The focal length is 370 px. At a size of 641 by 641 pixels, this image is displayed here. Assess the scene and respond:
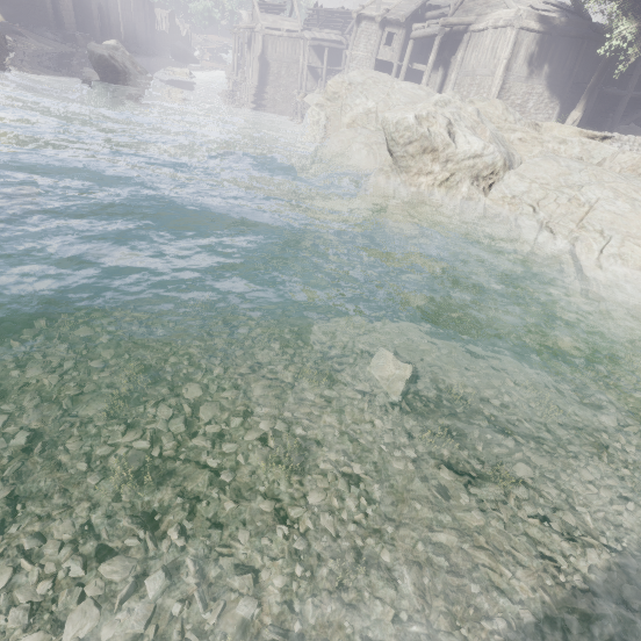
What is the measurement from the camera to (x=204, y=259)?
7.92 metres

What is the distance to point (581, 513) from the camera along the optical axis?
3.87 metres

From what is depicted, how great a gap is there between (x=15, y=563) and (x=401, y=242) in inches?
377

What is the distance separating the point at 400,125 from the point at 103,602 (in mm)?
11124

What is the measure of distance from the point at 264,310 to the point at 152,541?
3.78 m

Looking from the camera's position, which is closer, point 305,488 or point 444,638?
point 444,638

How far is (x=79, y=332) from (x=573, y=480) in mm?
6665

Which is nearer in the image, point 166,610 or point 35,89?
point 166,610

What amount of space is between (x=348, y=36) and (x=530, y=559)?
187 feet

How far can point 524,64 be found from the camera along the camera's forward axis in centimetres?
2188

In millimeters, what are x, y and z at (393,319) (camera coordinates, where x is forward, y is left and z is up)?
(6730, -1321, 13)

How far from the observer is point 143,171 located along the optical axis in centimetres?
1286

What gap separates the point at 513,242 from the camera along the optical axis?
10019mm

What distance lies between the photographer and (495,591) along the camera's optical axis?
3.15 meters

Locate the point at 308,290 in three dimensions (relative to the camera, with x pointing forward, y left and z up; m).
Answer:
(7.17, 0.23, 0.57)

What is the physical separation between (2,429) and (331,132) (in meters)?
21.2

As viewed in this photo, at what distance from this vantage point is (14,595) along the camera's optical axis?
2911 millimetres

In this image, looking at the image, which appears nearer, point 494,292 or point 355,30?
point 494,292

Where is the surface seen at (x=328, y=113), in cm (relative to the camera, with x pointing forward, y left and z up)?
(2300, -48, 1286)

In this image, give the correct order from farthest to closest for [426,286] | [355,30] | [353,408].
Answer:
[355,30] > [426,286] > [353,408]

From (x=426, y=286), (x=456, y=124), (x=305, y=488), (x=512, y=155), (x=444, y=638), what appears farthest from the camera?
(x=512, y=155)

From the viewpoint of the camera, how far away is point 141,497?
359 centimetres

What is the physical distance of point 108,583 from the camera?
302 cm
